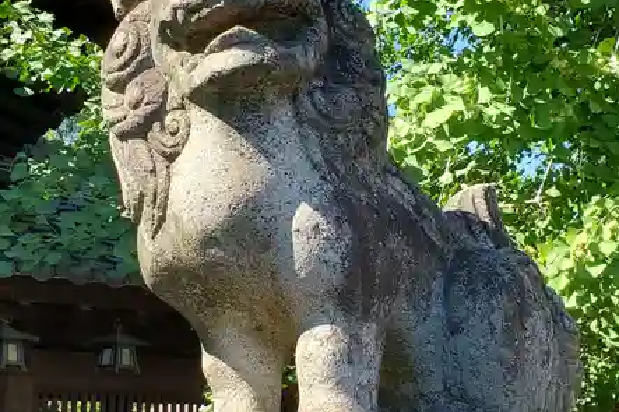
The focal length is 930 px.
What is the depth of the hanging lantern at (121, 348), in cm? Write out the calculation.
Edge pixels: (96, 343), (147, 343)
Real span: about 31.1 cm
Span in pixels = 147 - 96 = 51 px
Depth = focal length * real span / span in pixels = 930 * 31.1 / 51 = 567.1 cm
